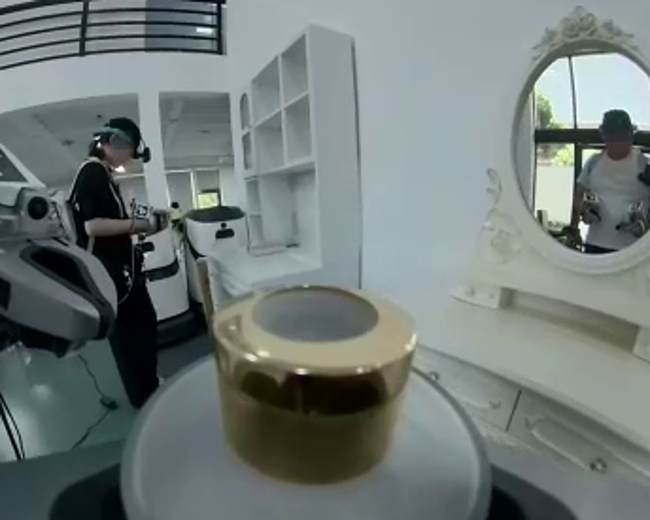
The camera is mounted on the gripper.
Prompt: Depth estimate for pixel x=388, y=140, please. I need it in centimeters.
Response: Maybe 129.1 centimeters.

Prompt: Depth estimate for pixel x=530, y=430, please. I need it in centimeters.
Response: Maybe 46.2 centimeters.

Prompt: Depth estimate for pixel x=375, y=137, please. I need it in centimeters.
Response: Maybe 135.6 centimeters.

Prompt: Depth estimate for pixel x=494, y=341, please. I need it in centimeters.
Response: Maybe 63.3 centimeters.

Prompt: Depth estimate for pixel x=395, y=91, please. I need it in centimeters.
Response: Maybe 119.2 centimeters.

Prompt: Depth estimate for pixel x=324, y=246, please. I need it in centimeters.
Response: Maybe 141.7 centimeters.

